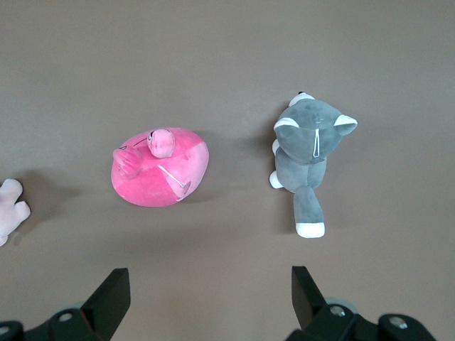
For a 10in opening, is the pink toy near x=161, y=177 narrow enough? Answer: yes
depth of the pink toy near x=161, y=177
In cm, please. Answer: Approximately 46.7cm.
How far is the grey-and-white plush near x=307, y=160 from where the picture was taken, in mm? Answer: The camera is 486mm from the grey-and-white plush near x=307, y=160.
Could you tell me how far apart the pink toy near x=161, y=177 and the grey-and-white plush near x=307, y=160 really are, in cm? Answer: ~25.6cm
